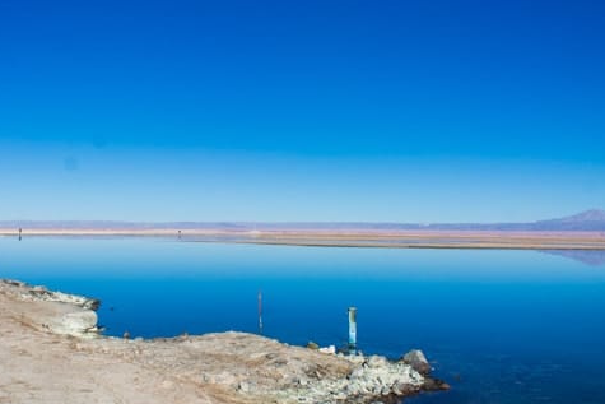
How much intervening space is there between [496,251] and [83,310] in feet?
218

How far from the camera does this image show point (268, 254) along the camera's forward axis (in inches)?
2759

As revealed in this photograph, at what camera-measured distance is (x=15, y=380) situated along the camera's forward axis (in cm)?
1139

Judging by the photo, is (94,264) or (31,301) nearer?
(31,301)

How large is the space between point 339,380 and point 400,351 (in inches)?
237

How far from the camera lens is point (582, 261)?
66.6 metres

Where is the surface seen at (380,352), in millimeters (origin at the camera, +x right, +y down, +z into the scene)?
(2450, 4819, 20167)

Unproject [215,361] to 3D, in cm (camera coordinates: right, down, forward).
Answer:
(-219, 402, 1550)

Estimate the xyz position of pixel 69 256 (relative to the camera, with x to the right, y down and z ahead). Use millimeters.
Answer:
(-24392, 5781, 63035)

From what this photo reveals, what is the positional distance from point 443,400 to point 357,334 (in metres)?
8.09

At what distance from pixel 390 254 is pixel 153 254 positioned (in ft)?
88.8

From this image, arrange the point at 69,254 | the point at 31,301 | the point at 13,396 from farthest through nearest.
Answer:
1. the point at 69,254
2. the point at 31,301
3. the point at 13,396

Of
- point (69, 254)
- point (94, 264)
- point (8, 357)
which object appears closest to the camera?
point (8, 357)

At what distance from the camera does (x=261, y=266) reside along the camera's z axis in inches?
2071

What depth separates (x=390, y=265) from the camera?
55897mm

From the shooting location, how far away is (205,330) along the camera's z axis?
889 inches

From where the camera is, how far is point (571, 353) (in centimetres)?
2104

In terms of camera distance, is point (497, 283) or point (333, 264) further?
point (333, 264)

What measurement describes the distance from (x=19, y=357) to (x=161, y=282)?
2627cm

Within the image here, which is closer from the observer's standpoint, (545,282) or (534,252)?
(545,282)

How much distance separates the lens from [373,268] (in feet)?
174

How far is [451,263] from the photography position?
60.2 meters

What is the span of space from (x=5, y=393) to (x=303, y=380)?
6.52 metres
